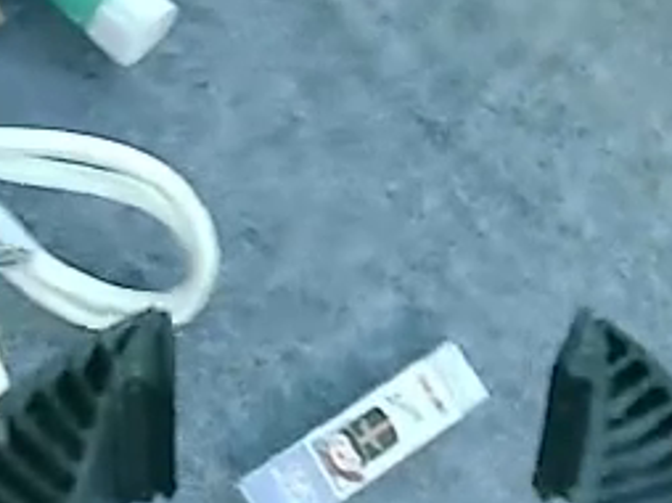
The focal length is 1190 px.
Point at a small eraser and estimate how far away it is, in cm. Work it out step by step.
Location: (437, 387)
Opposite edges: (342, 410), (383, 472)
Size in the image = sqrt((383 - 342)^2 + (472 - 410)^2) = 74 px
Actual size: about 1.6 cm
Depth = focal length * actual size / size in the image = 1190 * 1.6 / 74 = 25.7 cm
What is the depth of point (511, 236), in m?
0.297
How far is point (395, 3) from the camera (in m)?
0.310
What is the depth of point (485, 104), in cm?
30.6
